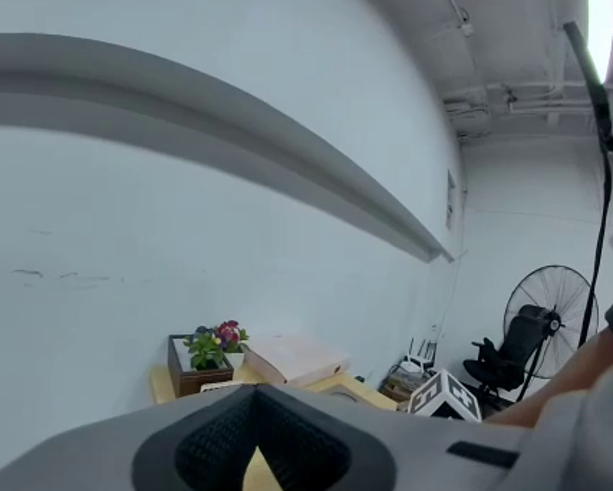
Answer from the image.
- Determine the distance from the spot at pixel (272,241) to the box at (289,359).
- I get 0.391 m.
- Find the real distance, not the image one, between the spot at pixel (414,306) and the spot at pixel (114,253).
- 2.213 m
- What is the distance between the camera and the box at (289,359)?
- The camera is 0.598 m from the box at (289,359).
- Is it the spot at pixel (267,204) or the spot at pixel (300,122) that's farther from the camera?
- The spot at pixel (267,204).
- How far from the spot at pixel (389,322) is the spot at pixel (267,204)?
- Roughly 1.330 m.
